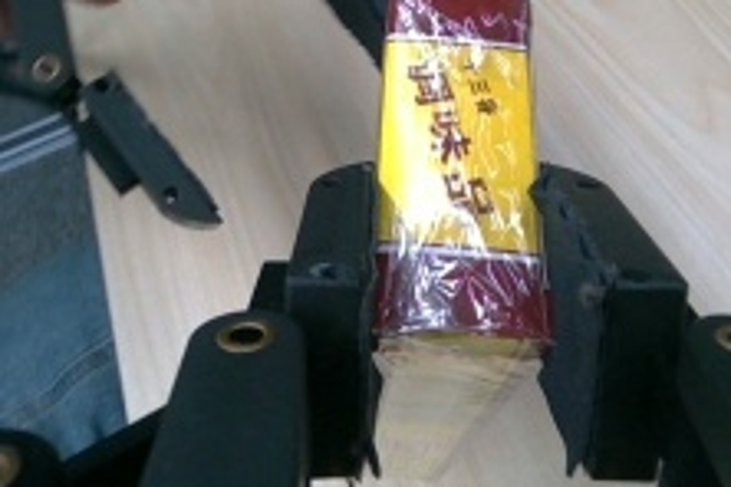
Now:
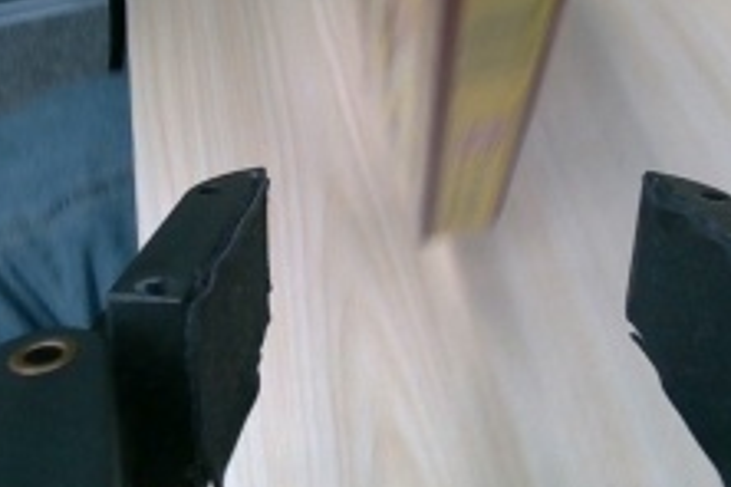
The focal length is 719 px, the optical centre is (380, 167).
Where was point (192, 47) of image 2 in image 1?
[159, 218]
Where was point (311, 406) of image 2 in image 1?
out of view
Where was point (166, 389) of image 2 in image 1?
on the gripper
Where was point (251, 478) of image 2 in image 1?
out of view
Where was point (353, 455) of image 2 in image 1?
out of view
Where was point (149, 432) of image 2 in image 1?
on the gripper
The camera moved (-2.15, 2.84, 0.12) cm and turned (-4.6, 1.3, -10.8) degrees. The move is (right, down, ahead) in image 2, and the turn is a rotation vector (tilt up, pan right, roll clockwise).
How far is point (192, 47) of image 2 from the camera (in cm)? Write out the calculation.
Same point in image 1: (159, 218)
Lens distortion: small
Without the rotation = (159, 218) rotated by (4.6, -1.3, 10.8) degrees = (141, 117)
Shift in y = 117 - 47 = 70 px
Pixels from centre = 117 - 167 = -50 px
Depth = (focal length * move down - pixels from centre * move ahead) / shift = (719 * 2.84 - (-50) * 0.12) / 70 = (2041.96 - (-6)) / 70 = 2047.96 / 70 = 29.3 cm
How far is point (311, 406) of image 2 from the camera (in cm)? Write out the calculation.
Same point in image 1: out of view, so can't triangulate
Estimated depth: about 21.5 cm
